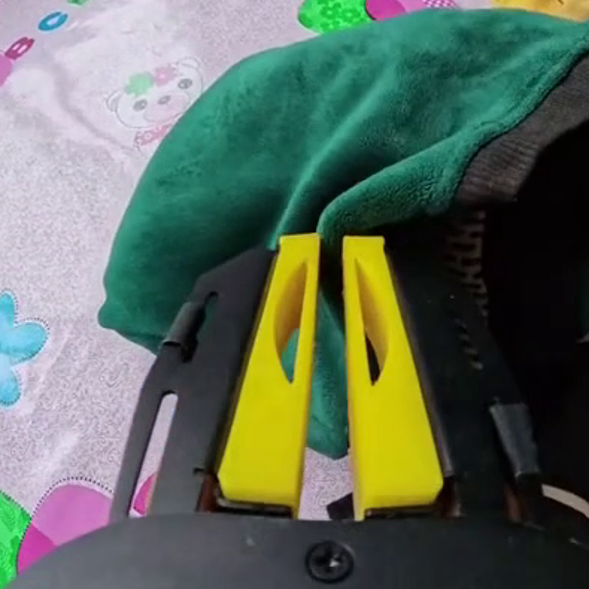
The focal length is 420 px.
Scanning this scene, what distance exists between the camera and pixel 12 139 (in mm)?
363

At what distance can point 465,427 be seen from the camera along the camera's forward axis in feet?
0.236

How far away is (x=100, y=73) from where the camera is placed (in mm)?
388

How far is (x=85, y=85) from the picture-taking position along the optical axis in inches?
15.09

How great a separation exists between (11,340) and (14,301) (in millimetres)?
33

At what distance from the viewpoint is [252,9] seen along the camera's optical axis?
42.0 cm

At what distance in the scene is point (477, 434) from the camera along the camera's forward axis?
0.231ft

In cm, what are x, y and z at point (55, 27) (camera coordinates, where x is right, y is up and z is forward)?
(-30.6, 32.1, 41.1)

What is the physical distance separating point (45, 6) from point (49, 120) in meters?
0.223

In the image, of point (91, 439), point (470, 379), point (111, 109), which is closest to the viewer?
point (470, 379)

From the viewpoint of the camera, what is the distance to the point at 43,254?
331 mm

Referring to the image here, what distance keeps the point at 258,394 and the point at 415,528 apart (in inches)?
1.50

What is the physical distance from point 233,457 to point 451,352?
48mm

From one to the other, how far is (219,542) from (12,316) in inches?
13.67

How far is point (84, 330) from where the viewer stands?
314 millimetres

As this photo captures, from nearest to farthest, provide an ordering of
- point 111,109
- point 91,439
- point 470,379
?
1. point 470,379
2. point 91,439
3. point 111,109

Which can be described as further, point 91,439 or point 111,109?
point 111,109

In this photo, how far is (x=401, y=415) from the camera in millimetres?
76

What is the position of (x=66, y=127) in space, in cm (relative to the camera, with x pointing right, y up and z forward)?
(-23.2, 16.1, 36.8)

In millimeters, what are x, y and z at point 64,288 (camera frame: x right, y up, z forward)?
(-191, 1, 323)

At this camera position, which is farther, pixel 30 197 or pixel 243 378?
pixel 30 197

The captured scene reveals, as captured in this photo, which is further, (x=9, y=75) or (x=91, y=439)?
(x=9, y=75)

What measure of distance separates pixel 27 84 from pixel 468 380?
0.518 m
